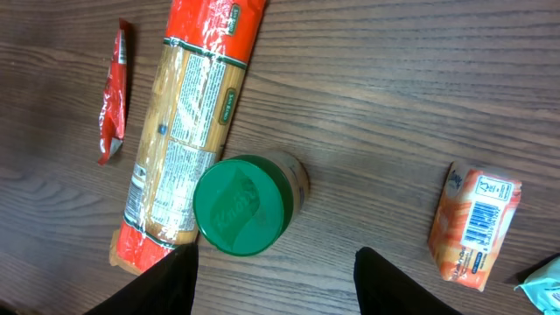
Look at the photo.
Q: Would turning the camera left swing it away from or toward the long orange package at (481, 195)?
A: away from
Q: If the image were rotated by two quarter turns, would the barcode at (485, 213) sit on the right or left?
A: left
Q: Suppose the picture is drawn on a screen starting at its bottom row. Which shows up first, the teal packet at (541, 284) or the long orange package at (481, 195)?
A: the teal packet
Q: To centre the teal packet at (541, 284) by trimming the frame, which side should I trim, left or right?
A: left
